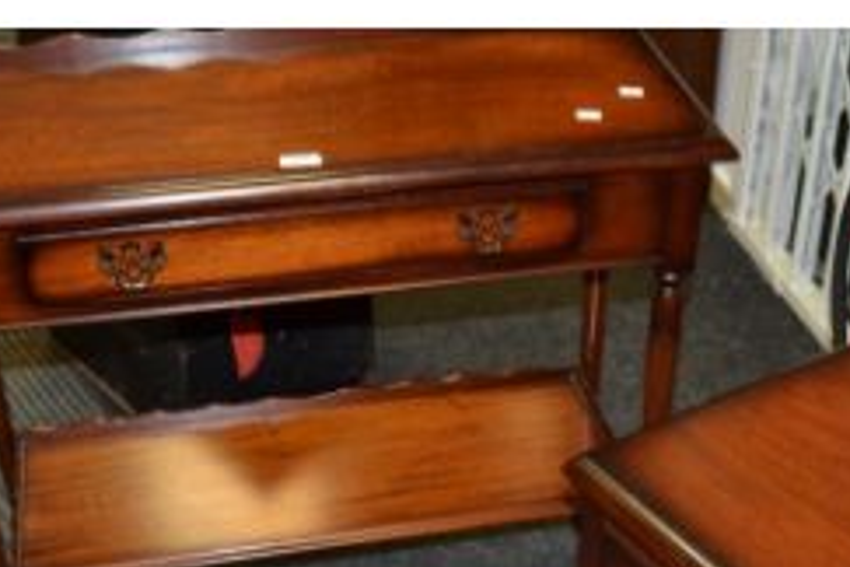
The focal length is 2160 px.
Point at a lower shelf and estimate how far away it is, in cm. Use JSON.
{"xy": [295, 477], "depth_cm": 240.1}
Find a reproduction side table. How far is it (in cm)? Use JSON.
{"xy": [274, 229], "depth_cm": 205.1}
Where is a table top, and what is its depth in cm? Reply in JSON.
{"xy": [264, 124], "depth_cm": 210.8}
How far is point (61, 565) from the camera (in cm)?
225.8
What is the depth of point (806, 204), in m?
3.127
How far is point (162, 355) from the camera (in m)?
2.773
